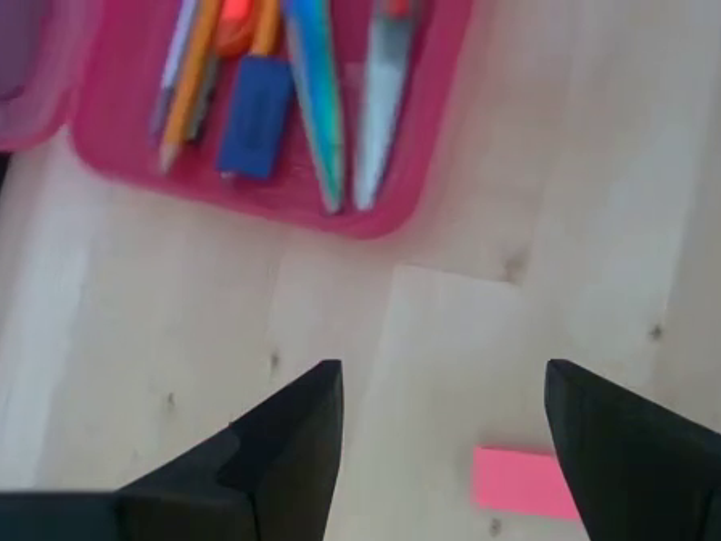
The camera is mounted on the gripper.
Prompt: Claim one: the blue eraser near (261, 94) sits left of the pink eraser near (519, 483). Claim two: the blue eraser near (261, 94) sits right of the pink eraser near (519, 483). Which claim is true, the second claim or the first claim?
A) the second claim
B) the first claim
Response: B) the first claim

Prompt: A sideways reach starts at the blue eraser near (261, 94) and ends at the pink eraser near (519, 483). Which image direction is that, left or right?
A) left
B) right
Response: B) right

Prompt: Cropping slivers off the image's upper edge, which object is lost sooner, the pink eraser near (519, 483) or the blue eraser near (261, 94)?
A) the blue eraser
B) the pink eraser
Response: A) the blue eraser

